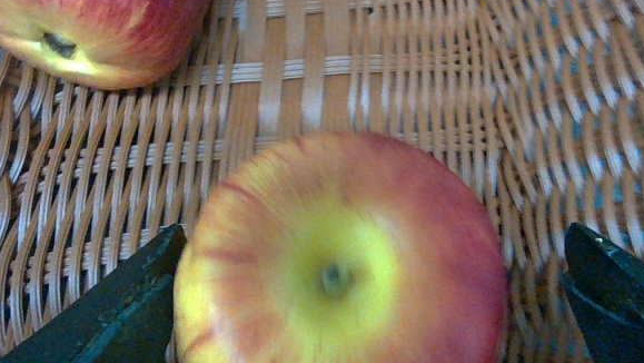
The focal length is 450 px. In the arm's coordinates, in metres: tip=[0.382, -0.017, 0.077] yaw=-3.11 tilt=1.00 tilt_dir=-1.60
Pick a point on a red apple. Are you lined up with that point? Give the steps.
Red apple: pixel (340, 277)
Going straight down, the gripper lands at: (367, 231)
Error right in the picture: about -0.009 m
Error up in the picture: about -0.014 m
Picture right, in the arm's axes = (cos(yaw), sin(yaw)) = (cos(-3.11), sin(-3.11)) = (-1.000, -0.032)
Picture up, in the arm's axes = (-sin(yaw), cos(yaw)) = (0.032, -1.000)
Move = error right * picture right + error up * picture up = -0.009 * (-1.000, -0.032) + (-0.014) * (0.032, -1.000) = (0.009, 0.014) m
Target = tip + move = (0.382, -0.017) + (0.009, 0.014) = (0.391, -0.003) m
Distance to move = sqrt(0.009^2 + 0.014^2) = 0.017 m
Lined up (within 0.02 m)? 0.017 < 0.02, so yes
